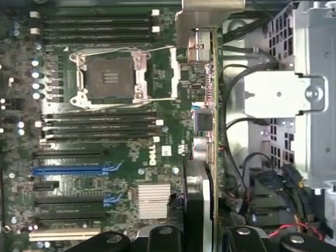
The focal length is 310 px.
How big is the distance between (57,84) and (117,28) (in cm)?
10.4

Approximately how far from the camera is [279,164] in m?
0.37

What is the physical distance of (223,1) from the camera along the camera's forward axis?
0.400ft

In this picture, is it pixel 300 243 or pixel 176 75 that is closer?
pixel 300 243

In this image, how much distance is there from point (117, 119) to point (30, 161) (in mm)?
124

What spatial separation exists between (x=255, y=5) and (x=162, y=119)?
188 millimetres

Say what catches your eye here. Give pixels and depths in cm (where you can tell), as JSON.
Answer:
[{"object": "metal drive cage", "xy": [327, 98], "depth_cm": 30.6}, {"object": "motherboard", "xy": [95, 144], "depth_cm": 39.5}, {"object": "CPU socket", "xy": [112, 78], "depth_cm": 38.9}, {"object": "gpu", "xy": [206, 105]}]

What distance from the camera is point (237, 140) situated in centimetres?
40.3

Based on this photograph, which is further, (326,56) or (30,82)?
(30,82)

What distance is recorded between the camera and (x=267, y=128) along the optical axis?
401mm

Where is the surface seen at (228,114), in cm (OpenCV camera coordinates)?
(7.9, -1.6, 39.6)

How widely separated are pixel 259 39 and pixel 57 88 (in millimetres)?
272

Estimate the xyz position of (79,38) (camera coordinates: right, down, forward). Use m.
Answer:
(-0.111, -0.111, 0.387)

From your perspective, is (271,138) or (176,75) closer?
(176,75)

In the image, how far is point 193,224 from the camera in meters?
0.13

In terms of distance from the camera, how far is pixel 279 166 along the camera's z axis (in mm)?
366

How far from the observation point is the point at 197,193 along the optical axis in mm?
131

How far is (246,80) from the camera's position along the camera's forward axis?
1.009ft
